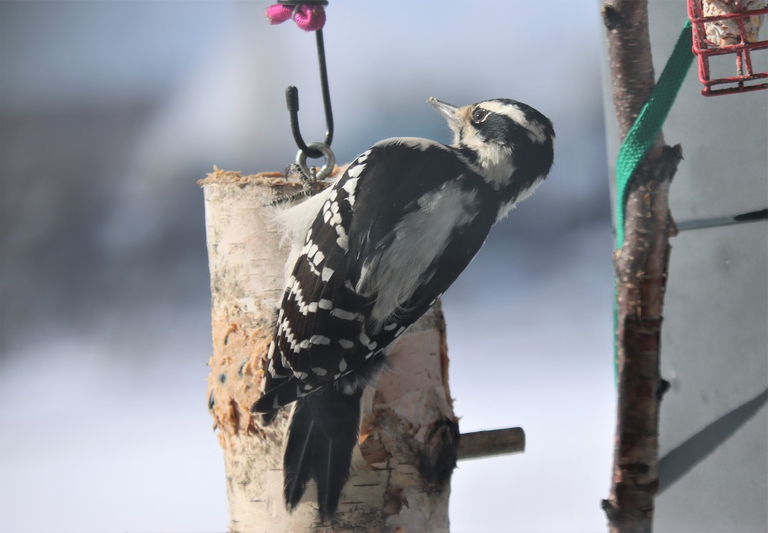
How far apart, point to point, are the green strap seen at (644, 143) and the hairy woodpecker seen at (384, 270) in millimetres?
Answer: It comes to 117 mm.
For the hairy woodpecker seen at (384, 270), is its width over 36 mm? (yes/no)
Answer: yes
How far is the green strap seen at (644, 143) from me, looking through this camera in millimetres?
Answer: The camera is 457 mm from the green strap seen at (644, 143).
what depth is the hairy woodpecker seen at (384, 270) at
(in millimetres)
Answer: Approximately 453 mm.
